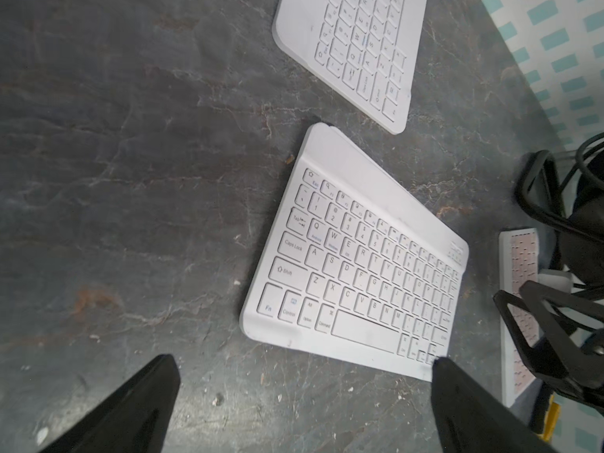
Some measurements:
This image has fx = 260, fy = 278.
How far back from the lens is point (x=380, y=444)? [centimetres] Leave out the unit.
24.7
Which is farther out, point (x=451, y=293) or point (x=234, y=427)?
point (x=451, y=293)
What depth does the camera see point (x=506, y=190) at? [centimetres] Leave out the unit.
40.5
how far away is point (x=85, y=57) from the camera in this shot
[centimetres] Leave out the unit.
12.7
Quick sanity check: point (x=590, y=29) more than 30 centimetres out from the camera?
yes
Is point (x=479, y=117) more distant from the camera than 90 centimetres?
no
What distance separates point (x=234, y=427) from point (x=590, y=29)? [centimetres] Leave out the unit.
67.1
